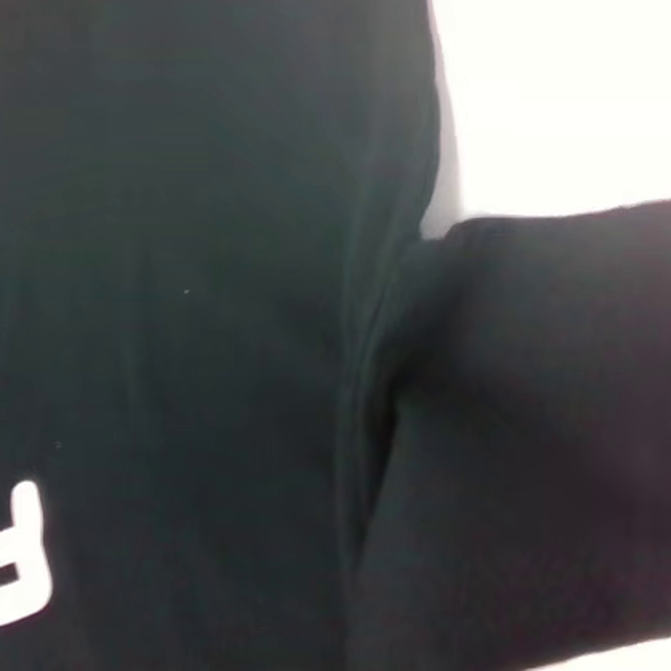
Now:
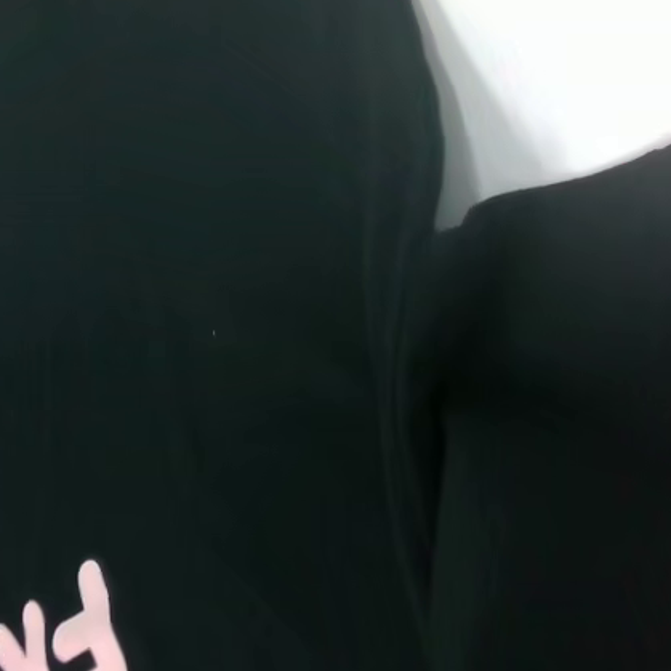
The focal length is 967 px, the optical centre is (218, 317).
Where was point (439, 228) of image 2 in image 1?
[423, 236]
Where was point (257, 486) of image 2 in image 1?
[207, 437]
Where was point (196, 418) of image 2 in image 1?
[158, 366]
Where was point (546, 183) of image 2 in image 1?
[526, 215]
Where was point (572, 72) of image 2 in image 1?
[566, 121]
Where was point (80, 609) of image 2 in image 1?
[11, 525]
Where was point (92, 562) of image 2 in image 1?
[29, 483]
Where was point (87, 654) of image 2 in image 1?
[11, 566]
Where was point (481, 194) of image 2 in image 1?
[465, 215]
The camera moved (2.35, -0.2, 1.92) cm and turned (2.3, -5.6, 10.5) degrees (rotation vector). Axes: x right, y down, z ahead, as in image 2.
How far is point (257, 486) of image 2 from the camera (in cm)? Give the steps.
Same point in image 1: (207, 437)
Lens distortion: small
Without the rotation = (207, 437) rotated by (-2.3, 5.6, -10.5) degrees = (327, 468)
Parallax in x = 327 - 257 = 70 px
Pixels from centre = 327 - 218 = 109 px
Depth = (focal length * move right - pixels from centre * move ahead) / parallax = (967 * 2.35 - 109 * 1.92) / 70 = (2272.45 - 209.28) / 70 = 2063.17 / 70 = 29.5 cm
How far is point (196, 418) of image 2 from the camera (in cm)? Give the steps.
Same point in image 1: (158, 366)
Lens distortion: small
Without the rotation = (158, 366) rotated by (-2.3, 5.6, -10.5) degrees = (266, 406)
Parallax in x = 266 - 196 = 70 px
Pixels from centre = 266 - 218 = 48 px
Depth = (focal length * move right - pixels from centre * move ahead) / parallax = (967 * 2.35 - 48 * 1.92) / 70 = (2272.45 - 92.16) / 70 = 2180.29 / 70 = 31.1 cm
